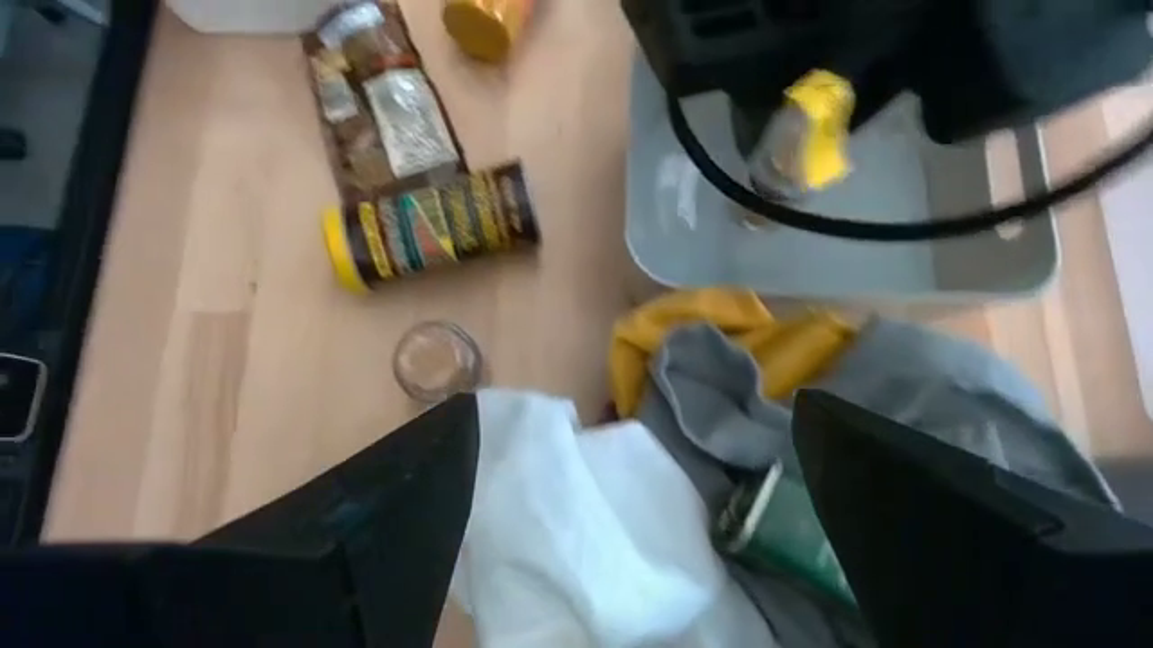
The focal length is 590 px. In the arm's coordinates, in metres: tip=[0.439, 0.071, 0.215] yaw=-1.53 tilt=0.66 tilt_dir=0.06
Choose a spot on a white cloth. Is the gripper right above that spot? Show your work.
White cloth: pixel (577, 513)
Where the gripper would land: (607, 461)
Offset right in the picture: about -0.011 m
Offset up in the picture: about -0.018 m
Picture right, in the arm's axes = (cos(yaw), sin(yaw)) = (cos(-1.53), sin(-1.53)) = (0.041, -0.999)
Picture up, in the arm's axes = (-sin(yaw), cos(yaw)) = (0.999, 0.041)
Move = offset right * picture right + offset up * picture up = -0.011 * (0.041, -0.999) + (-0.018) * (0.999, 0.041) = (-0.018, 0.010) m
Goal = tip + move = (0.439, 0.071) + (-0.018, 0.010) = (0.421, 0.081) m
Distance to move = sqrt((-0.018)^2 + 0.010^2) = 0.021 m
Lined up (within 0.02 m)? 0.021 >= 0.02, so no
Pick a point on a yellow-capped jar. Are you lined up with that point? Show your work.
Yellow-capped jar: pixel (433, 227)
Where the gripper would land: (607, 461)
Offset right in the picture: about -0.084 m
Offset up in the picture: about 0.121 m
Picture right, in the arm's axes = (cos(yaw), sin(yaw)) = (cos(-1.53), sin(-1.53)) = (0.041, -0.999)
Picture up, in the arm's axes = (-sin(yaw), cos(yaw)) = (0.999, 0.041)
Move = offset right * picture right + offset up * picture up = -0.084 * (0.041, -0.999) + 0.121 * (0.999, 0.041) = (0.117, 0.089) m
Goal = tip + move = (0.439, 0.071) + (0.117, 0.089) = (0.556, 0.160) m
Distance to move = sqrt(0.117^2 + 0.089^2) = 0.147 m
Lined up (within 0.02 m)? 0.147 >= 0.02, so no
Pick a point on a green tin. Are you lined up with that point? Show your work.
Green tin: pixel (775, 522)
Where the gripper would land: (607, 461)
Offset right in the picture: about 0.051 m
Offset up in the picture: about -0.020 m
Picture right, in the arm's axes = (cos(yaw), sin(yaw)) = (cos(-1.53), sin(-1.53)) = (0.041, -0.999)
Picture up, in the arm's axes = (-sin(yaw), cos(yaw)) = (0.999, 0.041)
Move = offset right * picture right + offset up * picture up = 0.051 * (0.041, -0.999) + (-0.020) * (0.999, 0.041) = (-0.018, -0.052) m
Goal = tip + move = (0.439, 0.071) + (-0.018, -0.052) = (0.421, 0.019) m
Distance to move = sqrt((-0.018)^2 + (-0.052)^2) = 0.055 m
Lined up (within 0.02 m)? 0.055 >= 0.02, so no
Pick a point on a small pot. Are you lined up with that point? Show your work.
Small pot: pixel (436, 357)
Where the gripper would land: (607, 461)
Offset right in the picture: about -0.076 m
Offset up in the picture: about 0.051 m
Picture right, in the arm's axes = (cos(yaw), sin(yaw)) = (cos(-1.53), sin(-1.53)) = (0.041, -0.999)
Picture up, in the arm's axes = (-sin(yaw), cos(yaw)) = (0.999, 0.041)
Move = offset right * picture right + offset up * picture up = -0.076 * (0.041, -0.999) + 0.051 * (0.999, 0.041) = (0.048, 0.078) m
Goal = tip + move = (0.439, 0.071) + (0.048, 0.078) = (0.487, 0.149) m
Distance to move = sqrt(0.048^2 + 0.078^2) = 0.092 m
Lined up (within 0.02 m)? 0.092 >= 0.02, so no
